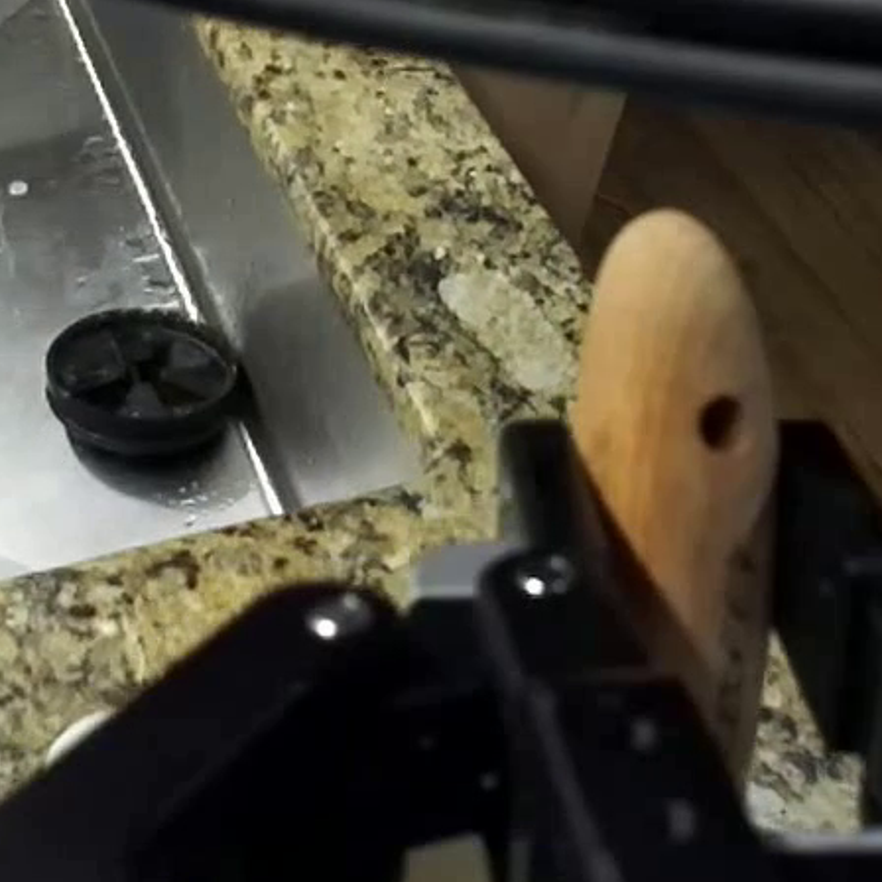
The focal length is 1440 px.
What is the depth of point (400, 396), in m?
0.486
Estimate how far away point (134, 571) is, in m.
0.417
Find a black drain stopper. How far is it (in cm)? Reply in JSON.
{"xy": [142, 375], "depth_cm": 64.3}
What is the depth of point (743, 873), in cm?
8.7
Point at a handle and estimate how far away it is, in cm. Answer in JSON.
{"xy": [676, 404], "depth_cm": 15.3}
